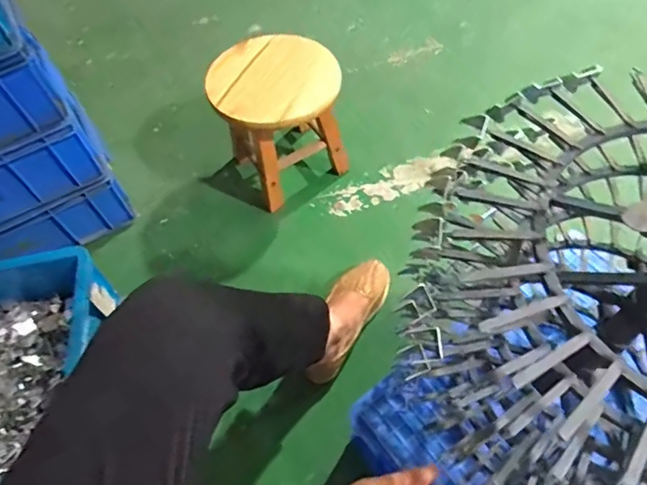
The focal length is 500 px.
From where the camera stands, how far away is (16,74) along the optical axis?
71.9 centimetres

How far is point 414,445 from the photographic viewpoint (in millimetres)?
634

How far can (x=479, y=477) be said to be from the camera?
0.598 meters

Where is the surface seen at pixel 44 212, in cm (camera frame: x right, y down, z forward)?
(-50.6, -5.6, 92.1)

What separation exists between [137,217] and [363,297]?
20.05 inches

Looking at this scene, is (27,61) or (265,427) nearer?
(27,61)

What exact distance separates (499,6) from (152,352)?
1.286m

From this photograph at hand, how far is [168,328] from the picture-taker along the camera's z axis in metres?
0.448

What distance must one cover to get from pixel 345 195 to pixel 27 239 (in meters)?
0.611

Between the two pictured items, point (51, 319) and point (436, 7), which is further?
point (436, 7)

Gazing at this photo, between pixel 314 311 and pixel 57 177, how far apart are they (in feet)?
1.721

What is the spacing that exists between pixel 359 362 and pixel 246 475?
0.806 feet

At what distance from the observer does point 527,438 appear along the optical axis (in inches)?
23.18

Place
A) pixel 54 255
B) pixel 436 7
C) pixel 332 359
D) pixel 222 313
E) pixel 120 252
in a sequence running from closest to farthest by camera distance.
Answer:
pixel 222 313 → pixel 54 255 → pixel 332 359 → pixel 120 252 → pixel 436 7

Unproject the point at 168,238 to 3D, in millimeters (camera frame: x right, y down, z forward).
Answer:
(-312, -10, 1015)

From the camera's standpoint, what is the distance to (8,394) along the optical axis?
0.659m

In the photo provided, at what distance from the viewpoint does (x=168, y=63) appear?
1.511 metres

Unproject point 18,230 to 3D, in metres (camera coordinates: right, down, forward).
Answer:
(-0.551, -0.023, 0.921)

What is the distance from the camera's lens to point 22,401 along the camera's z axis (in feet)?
2.132

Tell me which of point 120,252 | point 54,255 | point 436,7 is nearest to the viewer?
point 54,255

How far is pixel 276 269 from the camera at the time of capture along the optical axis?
97.0 centimetres

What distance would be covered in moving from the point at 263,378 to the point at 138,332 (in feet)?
0.622

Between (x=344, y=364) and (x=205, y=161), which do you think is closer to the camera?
(x=344, y=364)
